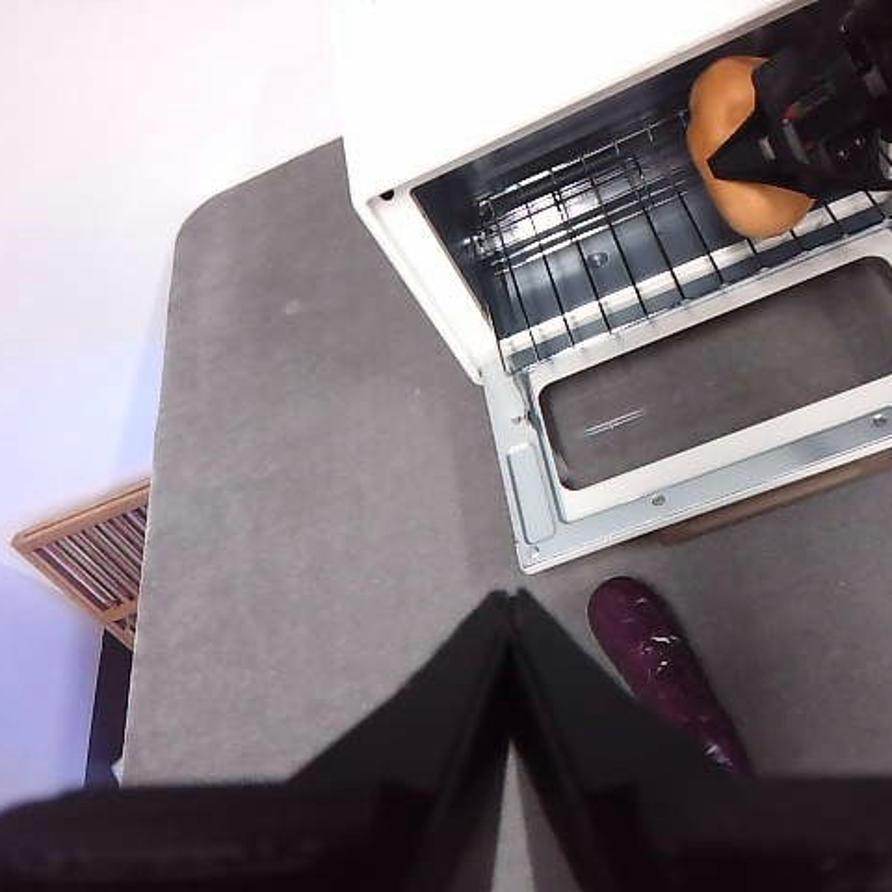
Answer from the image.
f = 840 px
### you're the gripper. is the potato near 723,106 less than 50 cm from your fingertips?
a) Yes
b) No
a

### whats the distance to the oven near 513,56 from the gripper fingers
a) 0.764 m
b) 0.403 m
b

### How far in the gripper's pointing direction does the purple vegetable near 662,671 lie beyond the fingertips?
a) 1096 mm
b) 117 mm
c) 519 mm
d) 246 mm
d

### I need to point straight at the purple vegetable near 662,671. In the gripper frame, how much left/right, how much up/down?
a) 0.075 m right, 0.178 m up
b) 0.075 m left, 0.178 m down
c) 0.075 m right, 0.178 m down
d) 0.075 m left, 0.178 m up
c

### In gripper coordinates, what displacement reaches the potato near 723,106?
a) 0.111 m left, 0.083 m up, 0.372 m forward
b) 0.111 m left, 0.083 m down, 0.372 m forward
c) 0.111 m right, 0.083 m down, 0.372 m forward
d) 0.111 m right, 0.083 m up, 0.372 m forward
d

